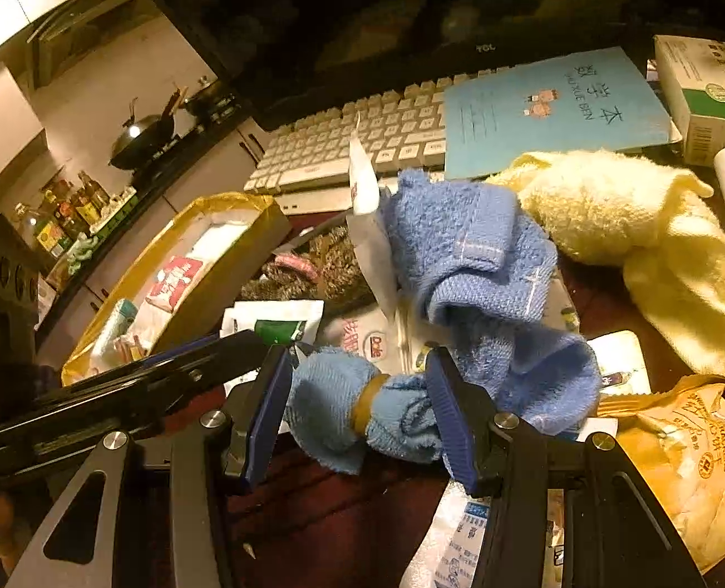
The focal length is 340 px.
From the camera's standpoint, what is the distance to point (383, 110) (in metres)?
0.318

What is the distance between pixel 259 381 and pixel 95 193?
1.394 meters

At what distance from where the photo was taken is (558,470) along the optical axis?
0.209 ft

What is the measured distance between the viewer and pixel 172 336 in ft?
0.802

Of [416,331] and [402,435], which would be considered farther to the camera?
[416,331]

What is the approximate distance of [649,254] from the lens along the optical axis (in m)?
0.102

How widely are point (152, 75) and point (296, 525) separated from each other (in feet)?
6.092

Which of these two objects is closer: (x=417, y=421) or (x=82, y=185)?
(x=417, y=421)

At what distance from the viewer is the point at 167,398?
0.105 metres

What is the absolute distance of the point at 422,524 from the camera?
11.3 centimetres

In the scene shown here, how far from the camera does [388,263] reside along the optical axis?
0.135 meters

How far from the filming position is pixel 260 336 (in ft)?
0.535

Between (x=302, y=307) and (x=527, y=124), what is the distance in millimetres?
192

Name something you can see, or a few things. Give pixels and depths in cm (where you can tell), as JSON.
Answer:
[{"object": "orange snack bag", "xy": [695, 461]}, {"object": "blue notebook", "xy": [556, 105], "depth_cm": 18.7}, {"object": "blue towel", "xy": [478, 266], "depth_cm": 10.0}, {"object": "medicine box", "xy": [712, 94]}, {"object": "yellow towel", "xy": [634, 210], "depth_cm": 9.4}]

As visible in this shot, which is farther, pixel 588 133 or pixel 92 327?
pixel 92 327

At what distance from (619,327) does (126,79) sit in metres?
1.874

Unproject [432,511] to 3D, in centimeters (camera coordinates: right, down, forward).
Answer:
(2.8, 8.7, 11.5)

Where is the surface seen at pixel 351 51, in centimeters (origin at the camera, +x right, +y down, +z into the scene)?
(-1.1, -26.2, 30.4)
